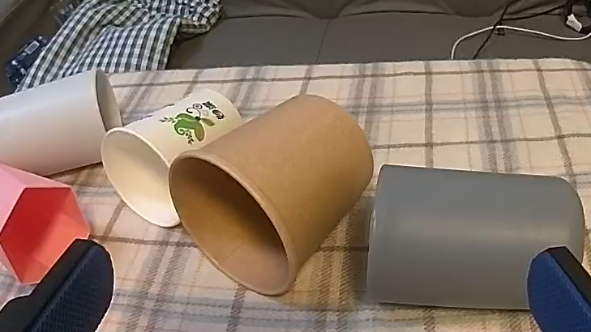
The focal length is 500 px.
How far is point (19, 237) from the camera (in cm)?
24.6
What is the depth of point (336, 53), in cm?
87.0
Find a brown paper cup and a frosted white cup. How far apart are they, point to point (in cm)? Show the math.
Brown paper cup: at (275, 163), depth: about 23.9 cm
Frosted white cup: at (45, 129), depth: about 32.2 cm
Difference in the image plane: about 17.7 cm
Depth difference = 32.2 - 23.9 = 8.3 cm
Total distance = sqrt(difference in the image plane^2 + depth difference^2) = sqrt(17.7^2 + 8.3^2) = 19.5 cm
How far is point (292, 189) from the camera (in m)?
0.236
